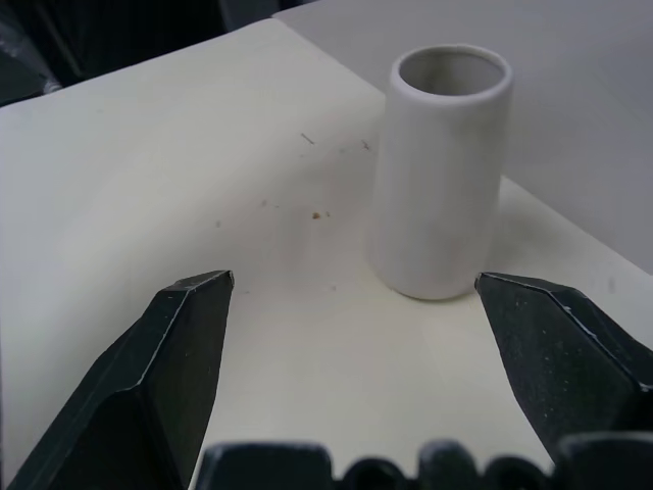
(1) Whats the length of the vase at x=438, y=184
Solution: It comes to about 15.1 centimetres.
